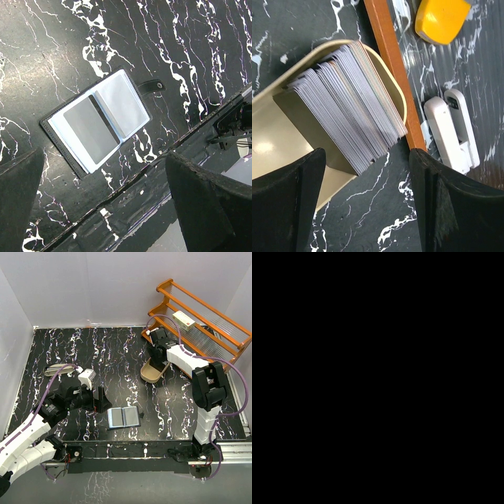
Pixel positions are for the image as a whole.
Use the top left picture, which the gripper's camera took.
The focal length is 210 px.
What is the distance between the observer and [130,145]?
339mm

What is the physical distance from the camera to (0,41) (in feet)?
0.764

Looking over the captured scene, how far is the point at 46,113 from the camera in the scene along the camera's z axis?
0.866 feet

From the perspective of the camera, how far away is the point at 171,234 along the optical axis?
39.2 centimetres

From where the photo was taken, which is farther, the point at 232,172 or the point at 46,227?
the point at 232,172

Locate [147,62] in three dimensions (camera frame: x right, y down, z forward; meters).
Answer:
(0.037, -0.108, 0.356)

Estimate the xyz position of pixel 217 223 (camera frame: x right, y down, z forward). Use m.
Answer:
(0.035, 0.038, 0.083)

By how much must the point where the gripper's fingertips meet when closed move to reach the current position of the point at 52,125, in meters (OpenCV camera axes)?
(-0.079, -0.020, 0.111)

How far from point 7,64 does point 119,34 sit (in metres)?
0.174

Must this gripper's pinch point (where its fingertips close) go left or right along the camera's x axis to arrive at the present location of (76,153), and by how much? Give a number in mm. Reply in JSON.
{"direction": "left", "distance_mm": 51}

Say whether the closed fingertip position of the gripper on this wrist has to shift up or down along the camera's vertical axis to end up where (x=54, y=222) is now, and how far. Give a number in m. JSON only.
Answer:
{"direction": "down", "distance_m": 0.112}

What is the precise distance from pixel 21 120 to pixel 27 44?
0.319 ft

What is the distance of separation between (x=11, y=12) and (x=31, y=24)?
0.025 m

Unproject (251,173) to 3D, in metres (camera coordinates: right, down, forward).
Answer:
(0.310, 0.118, 0.538)

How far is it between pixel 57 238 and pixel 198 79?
37.7 cm

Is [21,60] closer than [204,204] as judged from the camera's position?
No

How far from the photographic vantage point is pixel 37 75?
0.843 ft

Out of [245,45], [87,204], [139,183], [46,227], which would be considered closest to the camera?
[46,227]

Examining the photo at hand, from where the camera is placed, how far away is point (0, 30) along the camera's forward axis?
0.763 ft

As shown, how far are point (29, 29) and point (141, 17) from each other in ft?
0.612

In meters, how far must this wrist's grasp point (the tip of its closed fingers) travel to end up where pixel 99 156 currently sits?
0.145

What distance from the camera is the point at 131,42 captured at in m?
0.337

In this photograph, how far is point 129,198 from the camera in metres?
0.342

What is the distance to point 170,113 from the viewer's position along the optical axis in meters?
0.386

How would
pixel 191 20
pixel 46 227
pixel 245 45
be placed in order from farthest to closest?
pixel 245 45 > pixel 191 20 > pixel 46 227

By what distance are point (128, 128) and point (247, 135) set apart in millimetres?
312
